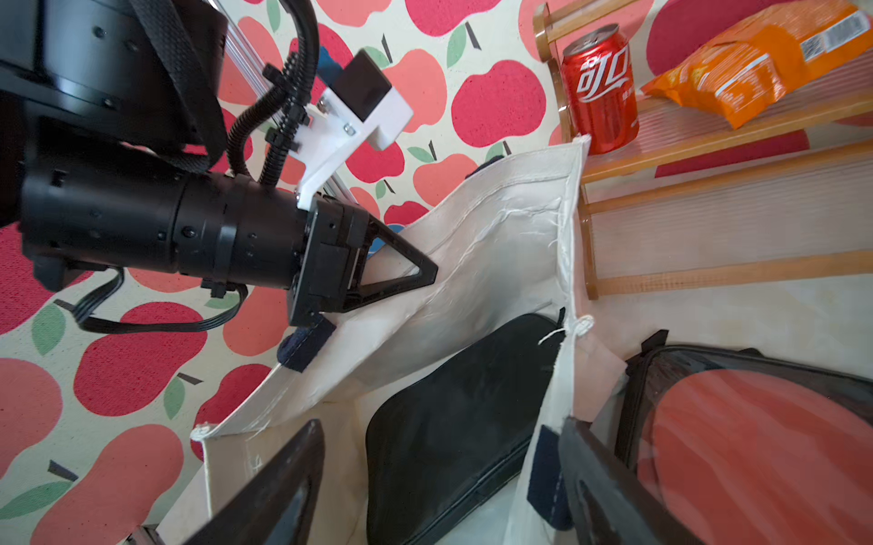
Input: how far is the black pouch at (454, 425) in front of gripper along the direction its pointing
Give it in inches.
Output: 6.5 in
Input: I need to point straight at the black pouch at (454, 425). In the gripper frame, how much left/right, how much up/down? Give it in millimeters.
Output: 16 mm to the right / 208 mm down
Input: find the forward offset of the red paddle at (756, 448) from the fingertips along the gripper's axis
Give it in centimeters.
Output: 9.0 cm
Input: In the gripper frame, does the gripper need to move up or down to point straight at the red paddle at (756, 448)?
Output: down
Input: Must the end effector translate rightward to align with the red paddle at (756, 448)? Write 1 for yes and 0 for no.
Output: 1
